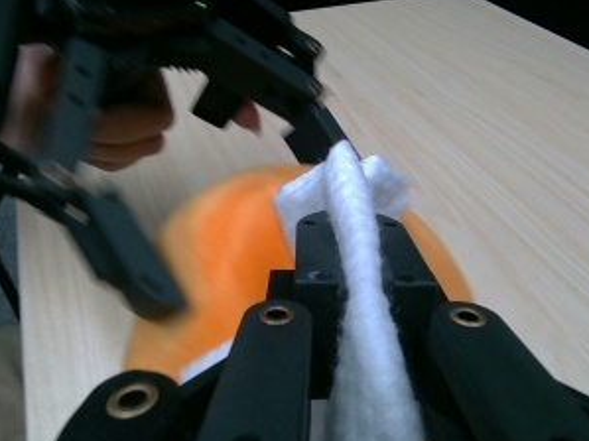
The distance from the camera to the white wipe at (x=349, y=189) is 9.8 cm.
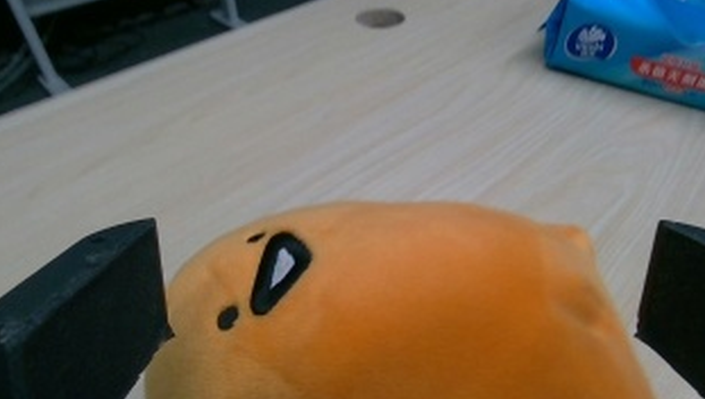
The distance from the camera to the pack at (x=694, y=37) is 32.4 cm.
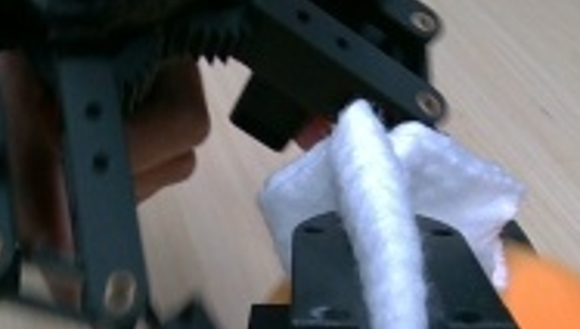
The distance from the camera to pixel (x=305, y=197) is 12.2 cm.
